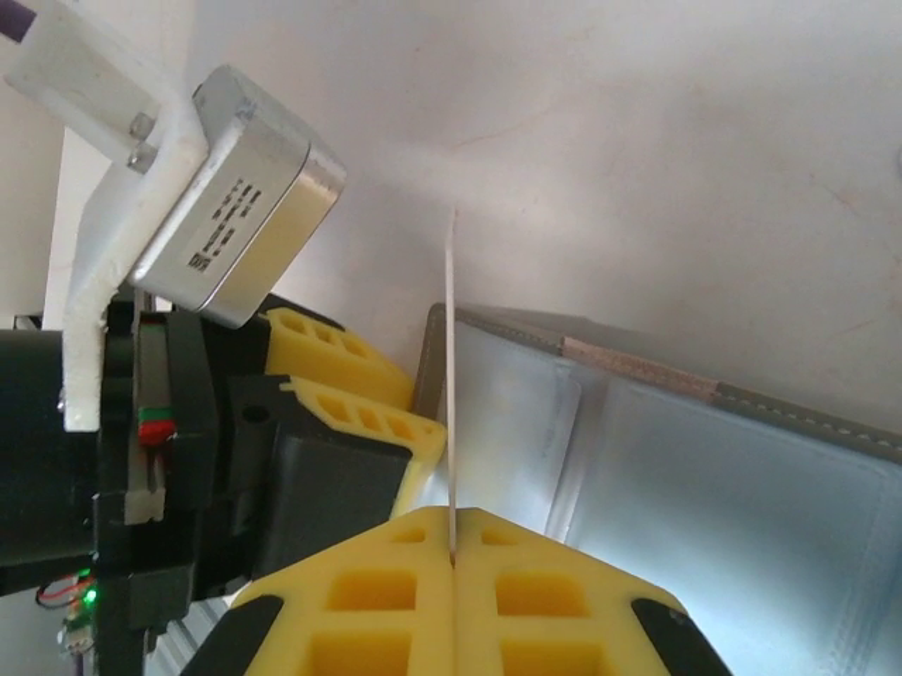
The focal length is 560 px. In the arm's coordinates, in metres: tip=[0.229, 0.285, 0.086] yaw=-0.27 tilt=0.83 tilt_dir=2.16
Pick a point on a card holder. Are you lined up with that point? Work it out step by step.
Card holder: pixel (677, 479)
Spot straight below the gripper: (627, 470)
Offset right in the picture ≈ 0.013 m
Offset up in the picture ≈ -0.001 m
Picture right, in the arm's axes = (cos(yaw), sin(yaw)) = (cos(-0.27), sin(-0.27)) = (0.964, -0.267)
Picture up, in the arm's axes = (-sin(yaw), cos(yaw)) = (0.267, 0.964)
Move = offset right · picture right + offset up · picture up = 0.013 · (0.964, -0.267) + (-0.001) · (0.267, 0.964) = (0.012, -0.004) m
Target = tip + move = (0.229, 0.285) + (0.012, -0.004) = (0.241, 0.281) m
Length of the move = √(0.012² + (-0.004)²) = 0.013 m
Lined up (within 0.02 m)? 0.013 < 0.02, so yes
